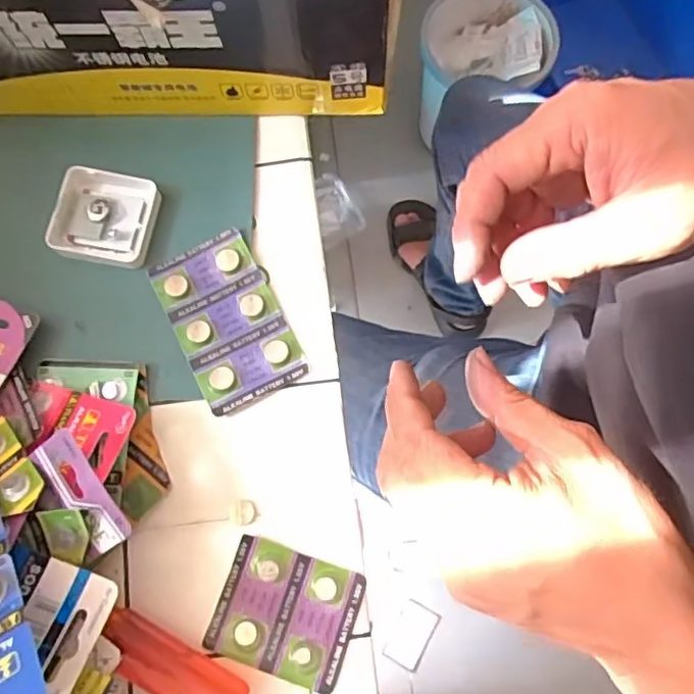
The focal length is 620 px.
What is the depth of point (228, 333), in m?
0.294
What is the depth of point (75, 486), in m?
0.242
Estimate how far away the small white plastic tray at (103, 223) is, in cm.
30.7
